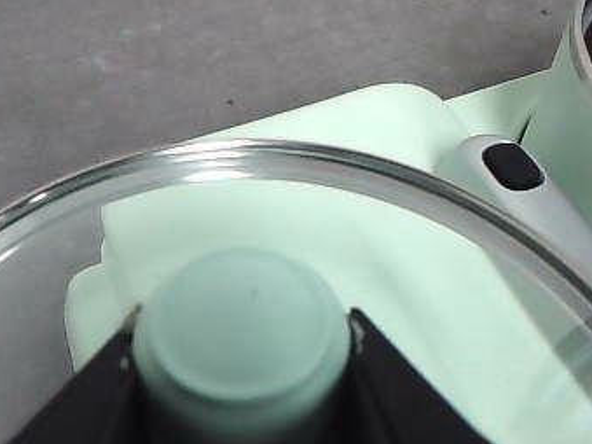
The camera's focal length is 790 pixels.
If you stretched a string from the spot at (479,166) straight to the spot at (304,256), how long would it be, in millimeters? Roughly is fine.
127
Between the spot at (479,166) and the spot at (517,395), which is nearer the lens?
spot at (517,395)
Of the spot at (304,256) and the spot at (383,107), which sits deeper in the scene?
spot at (383,107)
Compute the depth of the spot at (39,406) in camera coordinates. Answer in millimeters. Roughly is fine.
318
